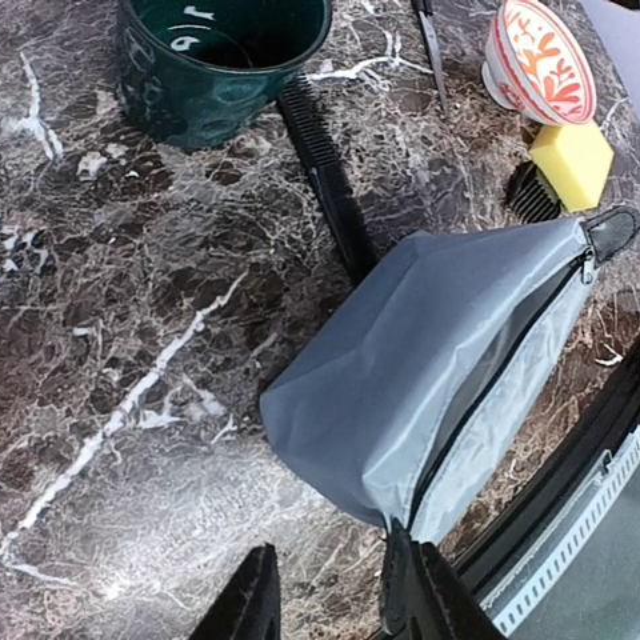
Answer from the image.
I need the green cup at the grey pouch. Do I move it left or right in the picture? Right
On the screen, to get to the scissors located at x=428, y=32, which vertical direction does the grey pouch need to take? Up
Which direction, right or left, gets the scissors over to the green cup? Left
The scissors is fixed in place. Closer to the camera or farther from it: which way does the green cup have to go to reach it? Farther
